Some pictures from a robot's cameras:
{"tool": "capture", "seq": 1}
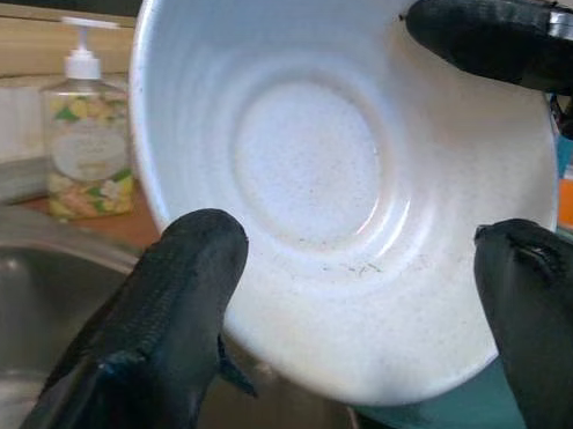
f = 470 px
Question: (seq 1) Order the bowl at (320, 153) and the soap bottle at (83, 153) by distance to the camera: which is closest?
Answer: The bowl.

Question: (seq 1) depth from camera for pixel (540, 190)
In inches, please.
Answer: 7.7 inches.

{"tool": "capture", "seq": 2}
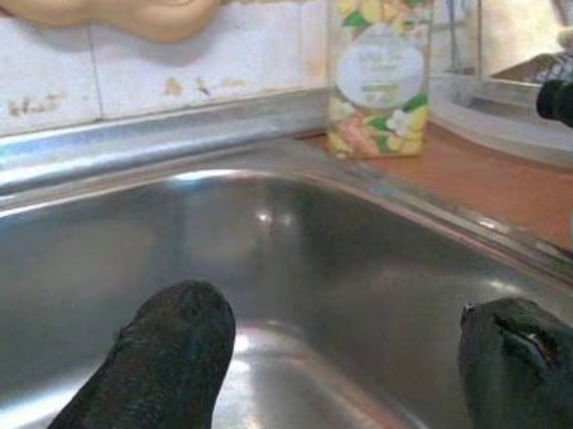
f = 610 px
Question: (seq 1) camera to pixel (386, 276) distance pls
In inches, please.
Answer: 7.8 inches.

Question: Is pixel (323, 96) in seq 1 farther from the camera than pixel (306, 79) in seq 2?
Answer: No.

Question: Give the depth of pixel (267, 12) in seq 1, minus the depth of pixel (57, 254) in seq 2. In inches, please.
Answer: -8.7 inches.

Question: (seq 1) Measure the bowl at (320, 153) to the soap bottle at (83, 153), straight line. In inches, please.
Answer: 12.2 inches.

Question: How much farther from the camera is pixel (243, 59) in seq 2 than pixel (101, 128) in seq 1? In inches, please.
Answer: 3.6 inches.

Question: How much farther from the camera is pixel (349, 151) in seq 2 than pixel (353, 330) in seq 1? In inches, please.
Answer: 11.4 inches.

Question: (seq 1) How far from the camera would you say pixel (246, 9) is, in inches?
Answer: 6.4 inches.

